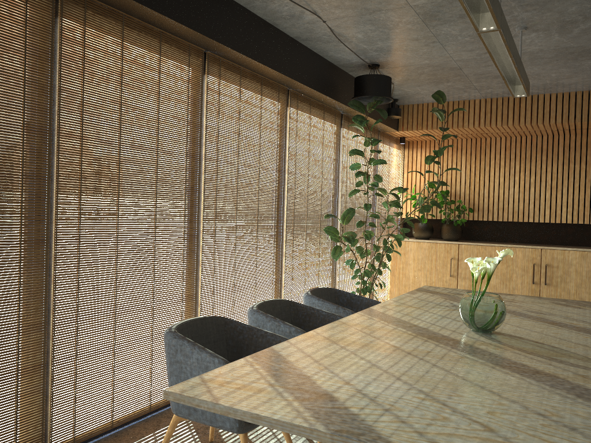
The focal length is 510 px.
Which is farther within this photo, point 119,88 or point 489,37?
point 119,88

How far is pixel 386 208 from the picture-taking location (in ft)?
26.8

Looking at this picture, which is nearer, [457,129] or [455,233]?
[457,129]

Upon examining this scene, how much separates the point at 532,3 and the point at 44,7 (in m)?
3.78

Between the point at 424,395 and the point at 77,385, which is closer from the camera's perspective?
the point at 424,395

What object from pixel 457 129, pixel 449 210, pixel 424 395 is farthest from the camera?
pixel 449 210

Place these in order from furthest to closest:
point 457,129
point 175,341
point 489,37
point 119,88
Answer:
point 457,129 > point 119,88 > point 489,37 > point 175,341

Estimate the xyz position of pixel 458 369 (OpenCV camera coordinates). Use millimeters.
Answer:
(789, 717, 2477)

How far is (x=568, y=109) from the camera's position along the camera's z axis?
7238mm

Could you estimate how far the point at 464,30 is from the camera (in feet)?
16.3

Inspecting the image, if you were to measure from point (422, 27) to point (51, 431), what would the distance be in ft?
15.0

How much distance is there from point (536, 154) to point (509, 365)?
276 inches

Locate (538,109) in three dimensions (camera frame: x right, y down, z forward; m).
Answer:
(3.61, -1.66, 7.61)

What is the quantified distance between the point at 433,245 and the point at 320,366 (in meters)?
6.61

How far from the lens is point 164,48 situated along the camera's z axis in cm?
407

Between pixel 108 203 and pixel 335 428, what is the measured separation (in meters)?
2.55

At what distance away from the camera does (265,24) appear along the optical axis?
16.0 ft

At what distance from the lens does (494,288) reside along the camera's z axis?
8197mm

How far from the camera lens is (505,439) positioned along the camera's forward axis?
5.59 ft

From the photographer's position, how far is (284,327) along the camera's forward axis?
369 cm

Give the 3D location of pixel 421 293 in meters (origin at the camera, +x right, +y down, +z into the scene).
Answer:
(1.21, 0.69, 4.93)

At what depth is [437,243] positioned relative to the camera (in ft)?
28.4

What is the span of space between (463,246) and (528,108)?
2.37 metres
